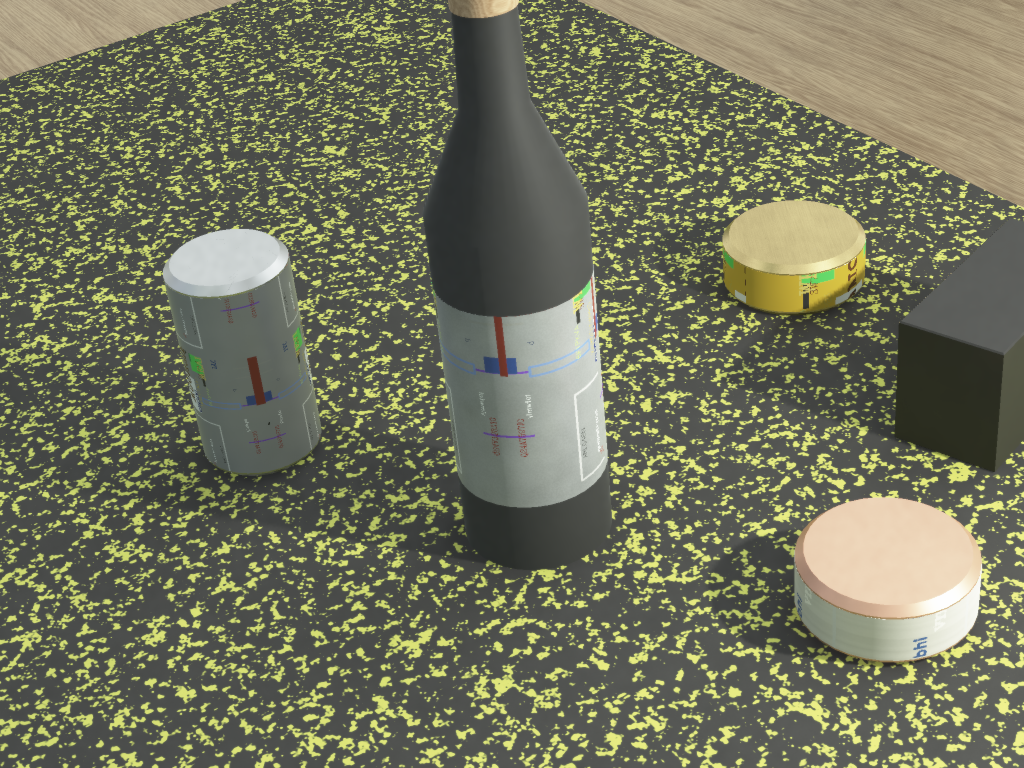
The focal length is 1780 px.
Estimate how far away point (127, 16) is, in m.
3.408
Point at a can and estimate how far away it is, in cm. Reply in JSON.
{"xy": [243, 350], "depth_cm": 92.4}
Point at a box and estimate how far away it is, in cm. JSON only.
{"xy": [967, 357], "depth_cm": 89.3}
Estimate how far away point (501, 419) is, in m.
0.838
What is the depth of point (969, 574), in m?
0.806
